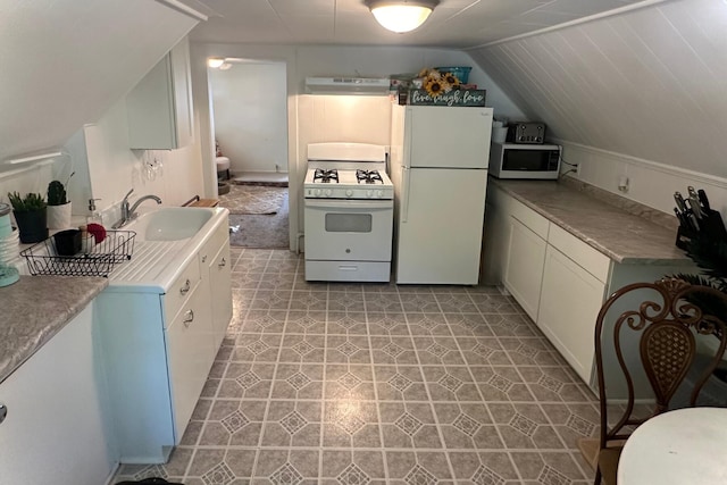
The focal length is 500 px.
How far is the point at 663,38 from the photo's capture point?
2125 mm

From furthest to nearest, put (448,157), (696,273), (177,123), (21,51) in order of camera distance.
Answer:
(448,157)
(177,123)
(696,273)
(21,51)

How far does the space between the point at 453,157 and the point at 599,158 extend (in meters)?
1.06

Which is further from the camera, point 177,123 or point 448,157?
point 448,157

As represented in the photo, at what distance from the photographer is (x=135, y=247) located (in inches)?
95.0

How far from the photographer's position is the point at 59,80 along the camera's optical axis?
184cm

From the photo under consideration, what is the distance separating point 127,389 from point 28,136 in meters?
1.09

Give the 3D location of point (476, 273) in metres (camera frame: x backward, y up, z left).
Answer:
(-4.15, -0.26, -0.94)

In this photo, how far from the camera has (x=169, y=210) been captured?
10.1ft

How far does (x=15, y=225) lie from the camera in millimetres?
2088

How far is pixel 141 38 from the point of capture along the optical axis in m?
2.13

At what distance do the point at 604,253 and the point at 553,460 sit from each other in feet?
3.35

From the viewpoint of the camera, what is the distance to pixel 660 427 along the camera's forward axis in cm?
131

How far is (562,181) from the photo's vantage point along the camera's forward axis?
420 centimetres

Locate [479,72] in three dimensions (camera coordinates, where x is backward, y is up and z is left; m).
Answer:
(-4.60, 1.57, -1.07)

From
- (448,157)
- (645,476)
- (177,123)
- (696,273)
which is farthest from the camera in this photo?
(448,157)

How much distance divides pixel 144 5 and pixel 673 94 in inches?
93.6

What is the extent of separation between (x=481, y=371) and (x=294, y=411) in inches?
44.4

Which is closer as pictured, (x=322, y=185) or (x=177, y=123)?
(x=177, y=123)

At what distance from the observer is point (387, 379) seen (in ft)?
9.32

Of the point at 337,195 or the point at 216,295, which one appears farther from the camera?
the point at 337,195

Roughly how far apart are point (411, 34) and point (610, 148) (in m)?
1.61

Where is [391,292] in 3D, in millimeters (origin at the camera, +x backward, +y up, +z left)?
(-4066, -408, -227)
